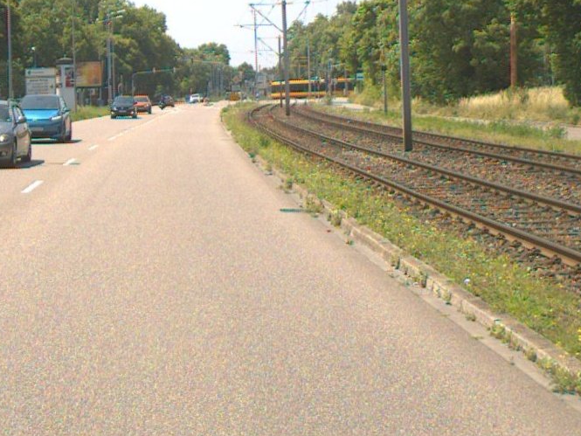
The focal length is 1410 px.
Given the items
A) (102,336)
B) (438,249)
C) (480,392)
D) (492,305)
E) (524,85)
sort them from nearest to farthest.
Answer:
(480,392) < (102,336) < (492,305) < (438,249) < (524,85)

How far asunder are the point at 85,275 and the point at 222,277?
1.19 metres

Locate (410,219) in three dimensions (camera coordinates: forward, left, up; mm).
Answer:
(16401, -1358, -12)

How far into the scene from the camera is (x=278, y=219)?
58.5 feet

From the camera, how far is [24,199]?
20072 mm

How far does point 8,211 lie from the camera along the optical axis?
1839cm

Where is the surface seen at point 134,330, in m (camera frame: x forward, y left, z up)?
(9.14, 1.01, -0.70)

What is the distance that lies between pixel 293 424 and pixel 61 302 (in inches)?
161

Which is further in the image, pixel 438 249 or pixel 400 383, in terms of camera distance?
pixel 438 249

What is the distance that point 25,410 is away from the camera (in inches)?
271

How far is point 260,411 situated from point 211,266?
5.87 metres

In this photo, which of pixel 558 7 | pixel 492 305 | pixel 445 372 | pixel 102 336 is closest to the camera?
pixel 445 372

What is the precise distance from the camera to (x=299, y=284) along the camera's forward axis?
1161 centimetres

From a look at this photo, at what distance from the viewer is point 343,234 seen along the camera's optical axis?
16.0 metres

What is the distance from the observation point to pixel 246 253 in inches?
548

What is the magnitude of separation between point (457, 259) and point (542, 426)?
5.46 meters

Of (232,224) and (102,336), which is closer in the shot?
(102,336)

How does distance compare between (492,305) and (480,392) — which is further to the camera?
(492,305)

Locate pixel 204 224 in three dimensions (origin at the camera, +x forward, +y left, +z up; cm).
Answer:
(1700, 104, -7)

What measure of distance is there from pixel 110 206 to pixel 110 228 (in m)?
3.32

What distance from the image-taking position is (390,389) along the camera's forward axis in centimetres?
761

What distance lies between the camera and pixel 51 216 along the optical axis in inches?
697

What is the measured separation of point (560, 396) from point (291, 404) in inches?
54.9
